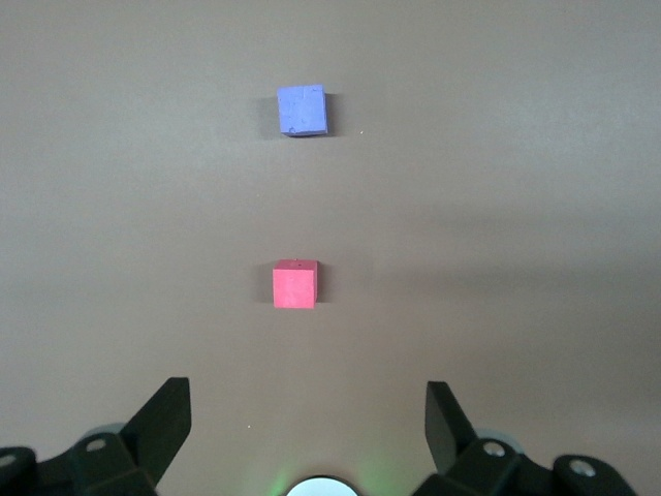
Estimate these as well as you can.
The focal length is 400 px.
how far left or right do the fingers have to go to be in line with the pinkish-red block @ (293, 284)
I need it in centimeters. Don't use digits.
Left five centimetres.

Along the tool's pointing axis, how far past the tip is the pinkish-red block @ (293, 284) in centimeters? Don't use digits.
Forty-two centimetres.

